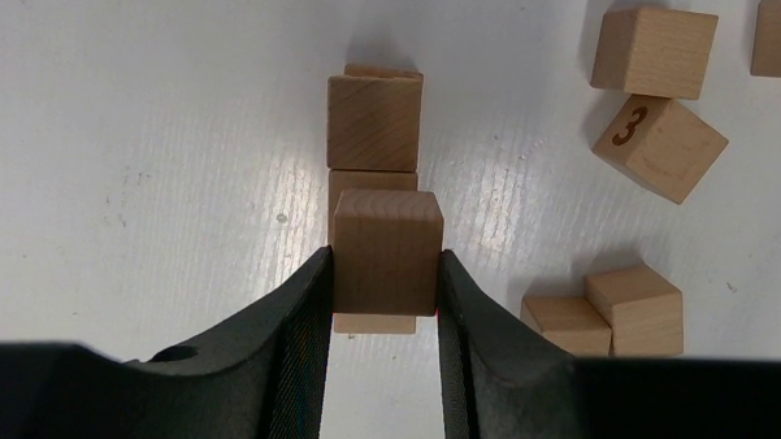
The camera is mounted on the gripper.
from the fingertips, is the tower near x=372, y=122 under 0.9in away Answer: No.
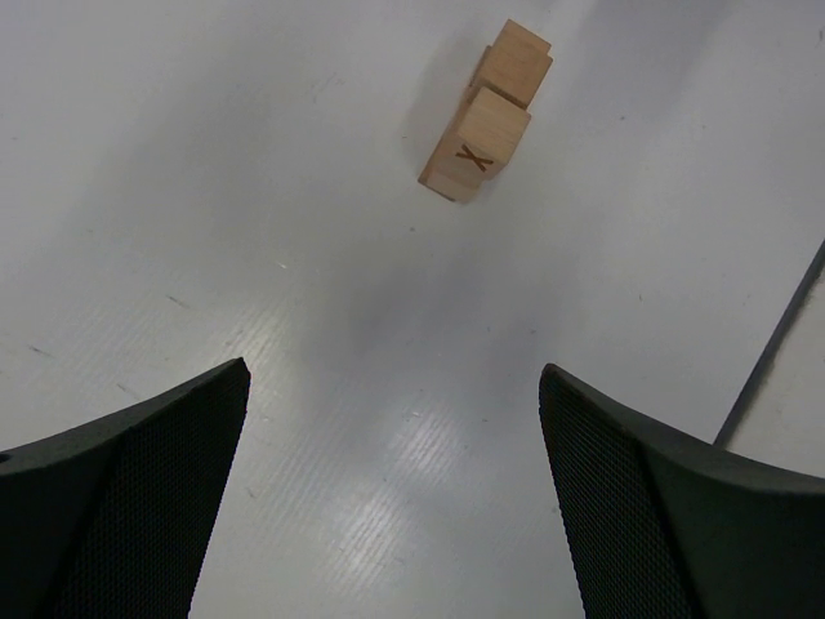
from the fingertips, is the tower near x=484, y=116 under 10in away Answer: Yes.
